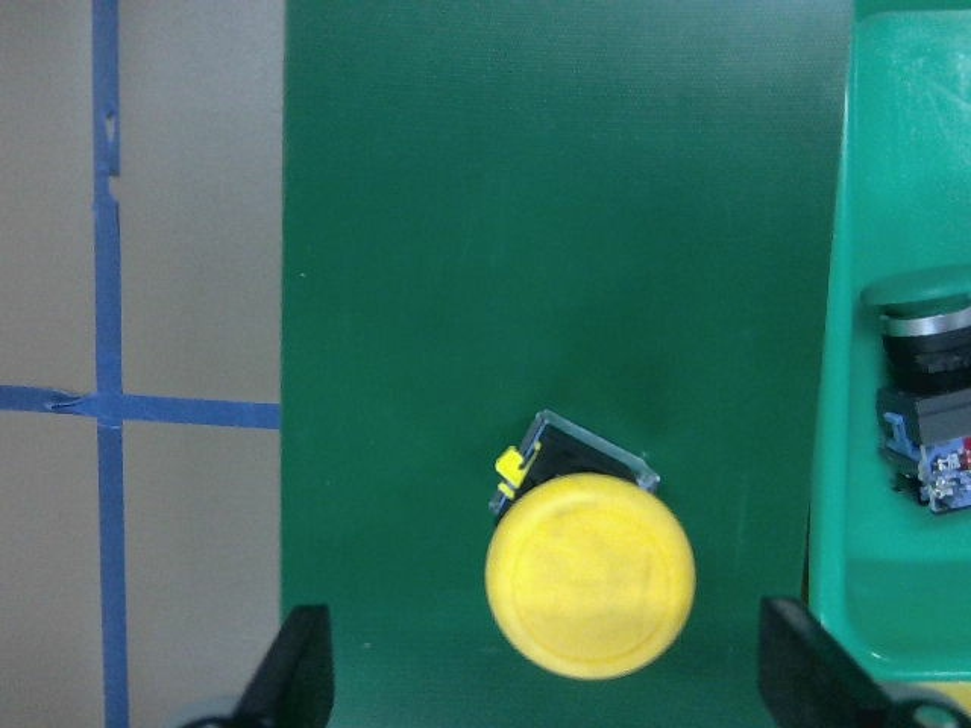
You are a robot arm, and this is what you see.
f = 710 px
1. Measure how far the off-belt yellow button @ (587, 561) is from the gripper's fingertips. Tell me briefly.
Measured from the fingertips, the off-belt yellow button @ (587, 561) is 0.9 inches away.
